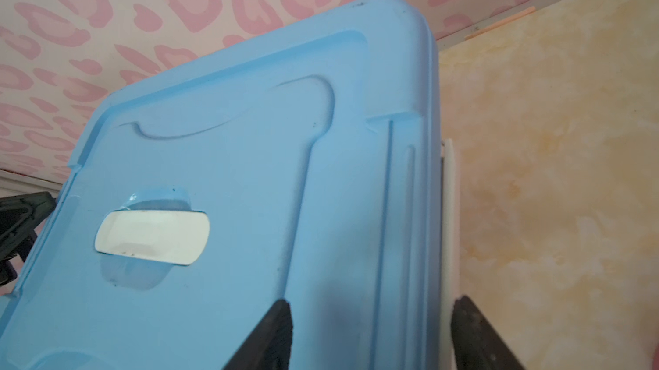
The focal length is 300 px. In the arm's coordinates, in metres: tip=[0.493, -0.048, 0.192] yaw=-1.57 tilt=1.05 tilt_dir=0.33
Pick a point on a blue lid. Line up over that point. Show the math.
Blue lid: at (222, 156)
Going straight down, the gripper lands at: (365, 315)
Gap right in the image: about -0.094 m
Gap up in the image: about 0.077 m
Image right, in the arm's axes = (cos(yaw), sin(yaw)) = (cos(-1.57), sin(-1.57)) = (0.001, -1.000)
Image up, in the arm's axes = (-sin(yaw), cos(yaw)) = (1.000, 0.001)
Move = gap right * image right + gap up * image up = -0.094 * (0.001, -1.000) + 0.077 * (1.000, 0.001) = (0.077, 0.094) m
New position = tip + move = (0.493, -0.048) + (0.077, 0.094) = (0.570, 0.046) m
Distance to move = sqrt(0.077^2 + 0.094^2) = 0.122 m
Already lined up (within 0.02 m)? 0.122 >= 0.02, so no
